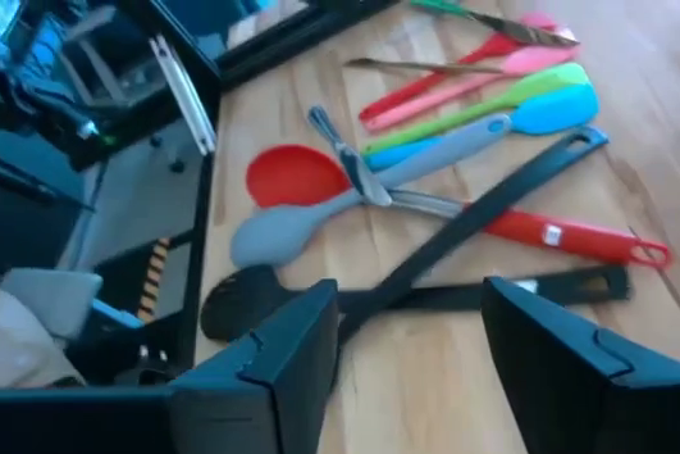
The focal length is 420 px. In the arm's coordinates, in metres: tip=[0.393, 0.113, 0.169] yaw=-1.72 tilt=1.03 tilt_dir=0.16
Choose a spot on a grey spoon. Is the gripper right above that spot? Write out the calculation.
Grey spoon: pixel (279, 231)
Where the gripper would land: (536, 415)
Error right in the picture ~ -0.180 m
Error up in the picture ~ 0.159 m
Picture right, in the arm's axes = (cos(yaw), sin(yaw)) = (cos(-1.72), sin(-1.72)) = (-0.149, -0.989)
Picture up, in the arm's axes = (-sin(yaw), cos(yaw)) = (0.989, -0.149)
Move = error right * picture right + error up * picture up = -0.180 * (-0.149, -0.989) + 0.159 * (0.989, -0.149) = (0.184, 0.154) m
New position = tip + move = (0.393, 0.113) + (0.184, 0.154) = (0.577, 0.267) m
Length of the move = sqrt(0.184**2 + 0.154**2) = 0.240 m
Lined up (within 0.02 m)? 0.240 >= 0.02, so no
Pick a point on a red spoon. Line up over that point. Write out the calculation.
Red spoon: pixel (292, 173)
Where the gripper would land: (536, 415)
Error right in the picture ~ -0.162 m
Error up in the picture ~ 0.208 m
Picture right, in the arm's axes = (cos(yaw), sin(yaw)) = (cos(-1.72), sin(-1.72)) = (-0.149, -0.989)
Picture up, in the arm's axes = (-sin(yaw), cos(yaw)) = (0.989, -0.149)
Move = error right * picture right + error up * picture up = -0.162 * (-0.149, -0.989) + 0.208 * (0.989, -0.149) = (0.230, 0.129) m
New position = tip + move = (0.393, 0.113) + (0.230, 0.129) = (0.623, 0.242) m
Length of the move = sqrt(0.230**2 + 0.129**2) = 0.264 m
Lined up before the move (within 0.02 m)? 0.264 >= 0.02, so no
